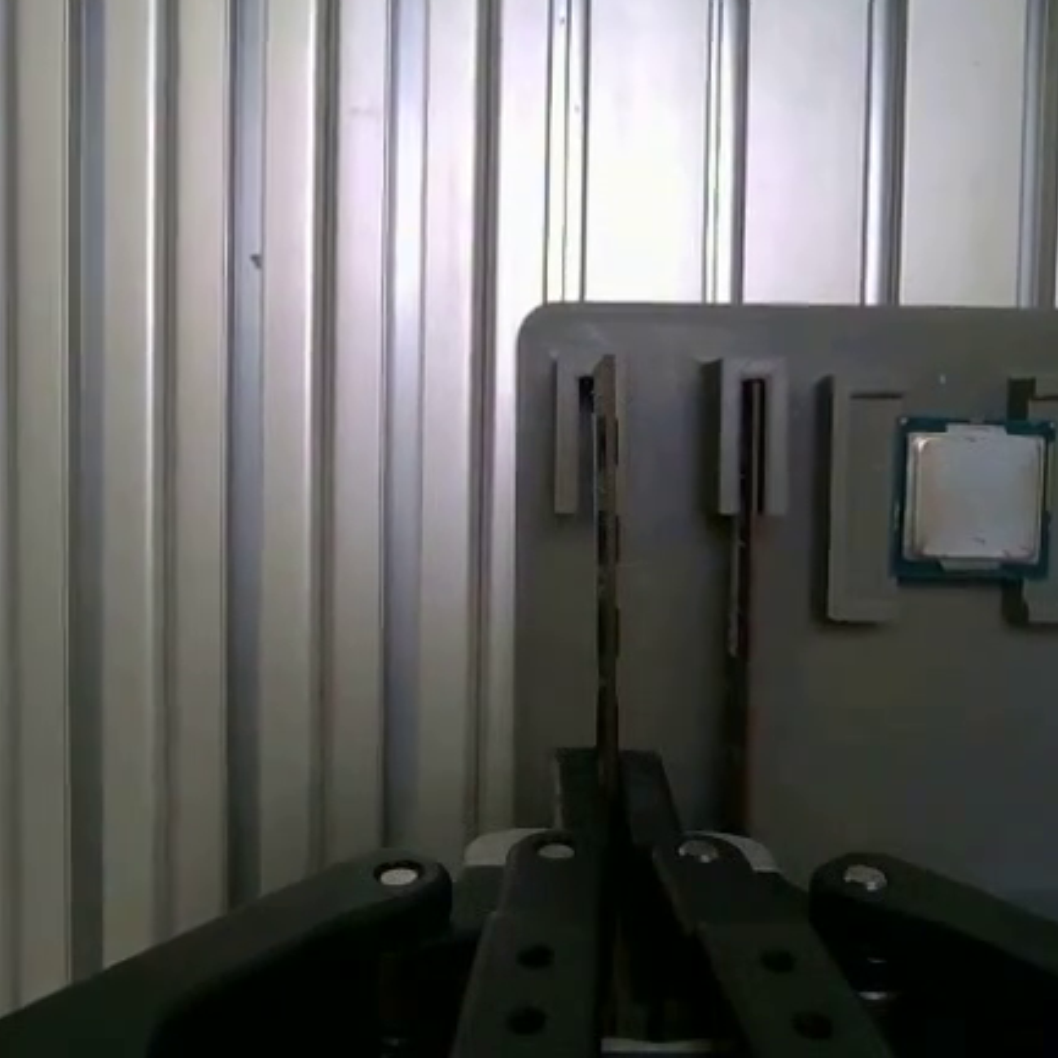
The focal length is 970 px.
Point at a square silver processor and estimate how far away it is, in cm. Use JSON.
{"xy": [971, 472], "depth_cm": 22.0}
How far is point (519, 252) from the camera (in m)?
0.237
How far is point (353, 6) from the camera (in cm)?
23.5
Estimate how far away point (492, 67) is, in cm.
23.6
